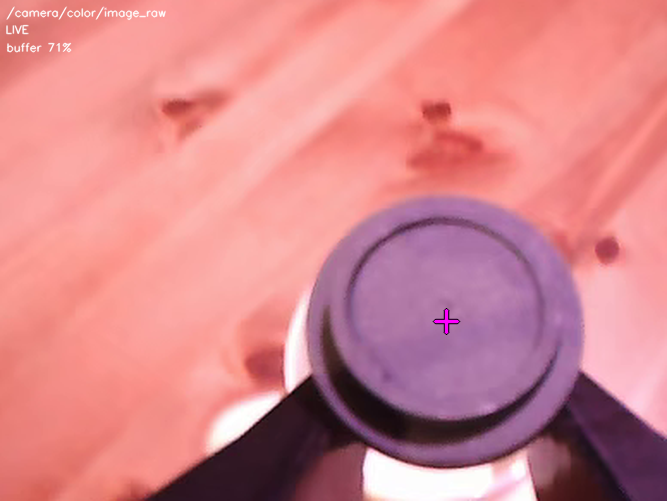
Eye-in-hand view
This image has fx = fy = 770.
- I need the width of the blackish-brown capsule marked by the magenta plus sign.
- I'd put it at 3.5 centimetres.
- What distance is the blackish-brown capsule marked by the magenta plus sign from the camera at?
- Roughly 9.7 centimetres.
